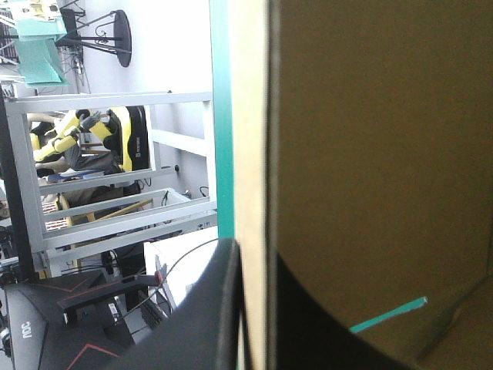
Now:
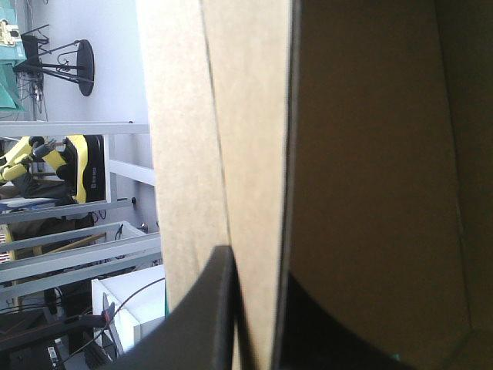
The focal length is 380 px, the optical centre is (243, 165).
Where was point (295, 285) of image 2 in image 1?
on the gripper
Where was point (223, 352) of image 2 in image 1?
on the gripper
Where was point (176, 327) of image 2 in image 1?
on the gripper
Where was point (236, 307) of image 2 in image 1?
on the gripper
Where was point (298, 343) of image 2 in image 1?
on the gripper
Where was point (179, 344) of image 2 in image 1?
on the gripper
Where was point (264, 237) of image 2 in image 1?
moved
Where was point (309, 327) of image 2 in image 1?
on the gripper
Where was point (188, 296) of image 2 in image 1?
on the gripper
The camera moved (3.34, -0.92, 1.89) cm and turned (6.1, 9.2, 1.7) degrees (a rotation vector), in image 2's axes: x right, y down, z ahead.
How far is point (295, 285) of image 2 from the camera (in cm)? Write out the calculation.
Match in image 1: it moves with the camera, so can't triangulate
Depth: about 8.9 cm
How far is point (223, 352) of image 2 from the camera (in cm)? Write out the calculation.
Match in image 1: it moves with the camera, so can't triangulate
Depth: about 6.4 cm
